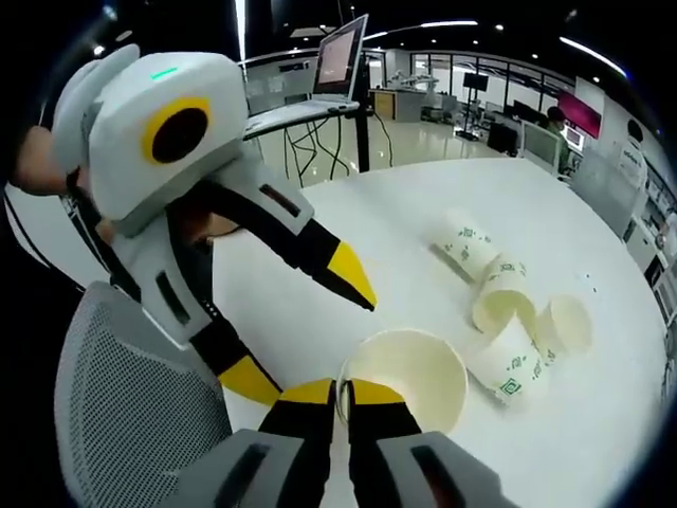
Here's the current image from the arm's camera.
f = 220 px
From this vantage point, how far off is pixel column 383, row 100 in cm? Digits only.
343.2
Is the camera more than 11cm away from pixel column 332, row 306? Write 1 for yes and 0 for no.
1
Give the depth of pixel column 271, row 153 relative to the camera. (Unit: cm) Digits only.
269.7
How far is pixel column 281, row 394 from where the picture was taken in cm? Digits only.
9.1
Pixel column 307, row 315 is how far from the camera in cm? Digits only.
24.4
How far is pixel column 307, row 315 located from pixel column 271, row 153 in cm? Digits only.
310.9
